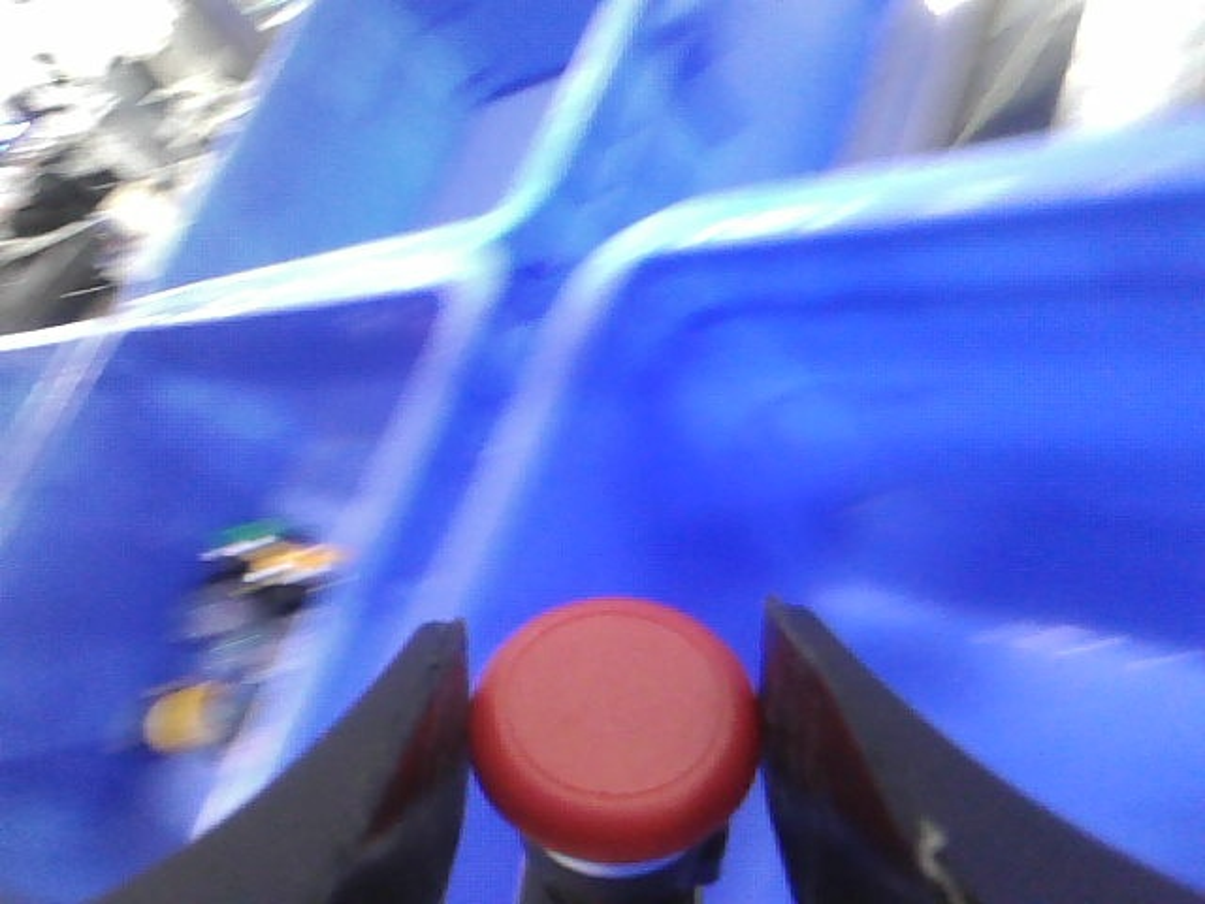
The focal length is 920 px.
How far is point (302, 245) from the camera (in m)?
0.615
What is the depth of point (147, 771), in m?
0.524
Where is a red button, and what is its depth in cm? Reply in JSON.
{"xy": [612, 720], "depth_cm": 9.9}
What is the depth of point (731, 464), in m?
0.295
